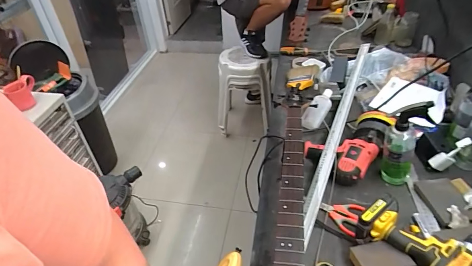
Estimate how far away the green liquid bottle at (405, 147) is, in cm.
73.0
